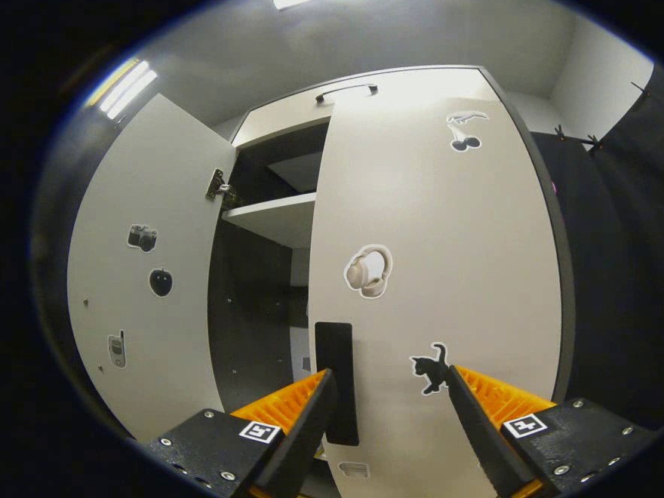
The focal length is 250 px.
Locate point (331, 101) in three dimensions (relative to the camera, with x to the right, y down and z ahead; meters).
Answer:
(-0.018, -0.304, 0.367)

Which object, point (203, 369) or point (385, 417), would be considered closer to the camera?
point (385, 417)

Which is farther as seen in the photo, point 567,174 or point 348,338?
point 567,174

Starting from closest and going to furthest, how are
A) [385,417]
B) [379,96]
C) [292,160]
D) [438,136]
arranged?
[385,417]
[438,136]
[379,96]
[292,160]

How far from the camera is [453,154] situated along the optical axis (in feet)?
0.78

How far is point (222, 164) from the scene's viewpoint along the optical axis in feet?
1.32

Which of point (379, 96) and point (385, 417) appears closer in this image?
point (385, 417)

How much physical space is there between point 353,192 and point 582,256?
0.76 metres

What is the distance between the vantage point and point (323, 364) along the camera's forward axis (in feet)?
0.66

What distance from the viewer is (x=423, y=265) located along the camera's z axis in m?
0.22

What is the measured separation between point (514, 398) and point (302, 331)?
1.913 feet

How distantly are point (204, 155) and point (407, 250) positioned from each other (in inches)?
15.30

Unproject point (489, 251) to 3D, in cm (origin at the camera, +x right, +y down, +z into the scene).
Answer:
(14.9, 0.2, 19.5)

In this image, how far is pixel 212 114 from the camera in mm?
1843

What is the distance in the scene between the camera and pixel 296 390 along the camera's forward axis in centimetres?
11.8

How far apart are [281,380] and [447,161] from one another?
64.3cm

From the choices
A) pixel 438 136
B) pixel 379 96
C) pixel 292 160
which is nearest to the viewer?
pixel 438 136

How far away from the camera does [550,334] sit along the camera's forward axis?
0.14 m

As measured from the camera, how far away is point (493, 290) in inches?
7.25

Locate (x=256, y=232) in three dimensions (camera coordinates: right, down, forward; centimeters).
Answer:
(-17.0, -4.1, 52.4)

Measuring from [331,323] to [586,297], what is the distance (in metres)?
0.77

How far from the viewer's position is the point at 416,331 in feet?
0.67

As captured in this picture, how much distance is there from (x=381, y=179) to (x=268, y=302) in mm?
424
